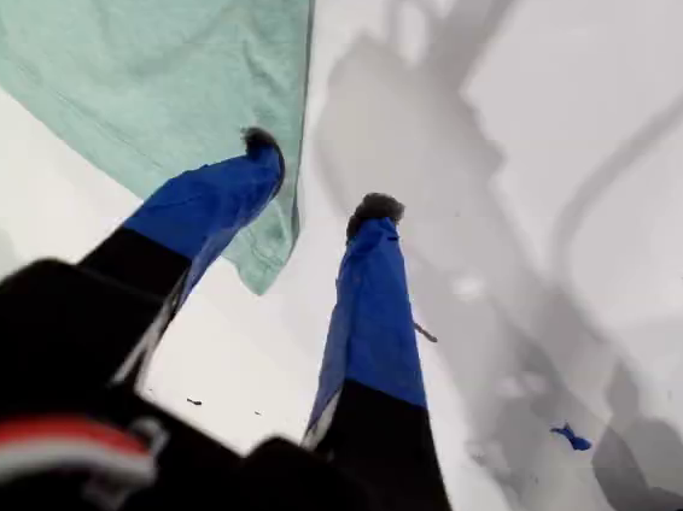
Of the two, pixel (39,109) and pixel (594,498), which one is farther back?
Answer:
pixel (39,109)
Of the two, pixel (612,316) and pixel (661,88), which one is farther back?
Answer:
pixel (612,316)
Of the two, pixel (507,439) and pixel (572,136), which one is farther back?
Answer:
pixel (507,439)
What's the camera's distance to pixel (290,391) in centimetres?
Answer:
29.3
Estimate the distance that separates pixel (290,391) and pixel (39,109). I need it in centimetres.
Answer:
19.1
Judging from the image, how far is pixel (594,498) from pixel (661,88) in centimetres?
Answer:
15.8
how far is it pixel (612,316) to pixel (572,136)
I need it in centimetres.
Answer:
6.4
